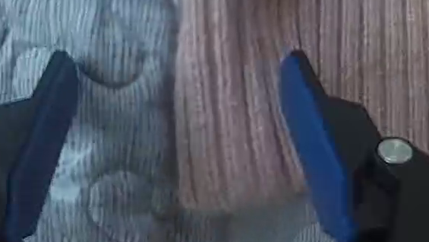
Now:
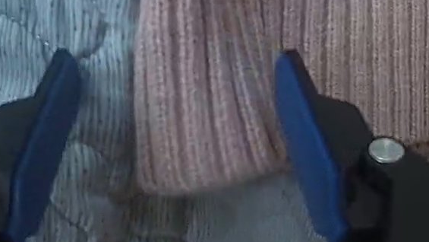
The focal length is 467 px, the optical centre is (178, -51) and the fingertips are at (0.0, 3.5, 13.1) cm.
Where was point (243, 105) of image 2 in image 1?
[280, 127]
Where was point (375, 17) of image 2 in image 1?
[410, 30]
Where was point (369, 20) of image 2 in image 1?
[404, 33]
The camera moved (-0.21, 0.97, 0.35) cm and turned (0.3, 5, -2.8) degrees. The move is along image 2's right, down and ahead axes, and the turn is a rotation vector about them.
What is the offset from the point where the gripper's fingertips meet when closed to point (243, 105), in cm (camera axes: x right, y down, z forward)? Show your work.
Match in image 1: (280, 127)
Lens distortion: too large to triangulate
Estimated depth ~ 12.2 cm
Right of the camera ~ 1.8 cm
Down from the camera ~ 4.2 cm
Offset = (right, down, depth) - fingertips = (1.8, 4.2, 12.2) - (0.0, 3.5, 13.1) = (1.8, 0.7, -0.9) cm
Would the fingertips close on that exact spot? yes
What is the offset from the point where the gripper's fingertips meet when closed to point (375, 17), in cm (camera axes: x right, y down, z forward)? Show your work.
Match in image 1: (410, 30)
Lens distortion: too large to triangulate
Estimated depth ~ 15.7 cm
Right of the camera ~ 7.1 cm
Down from the camera ~ 2.5 cm
Offset = (right, down, depth) - fingertips = (7.1, 2.5, 15.7) - (0.0, 3.5, 13.1) = (7.1, -1.0, 2.6) cm
Would the fingertips close on that exact spot? no
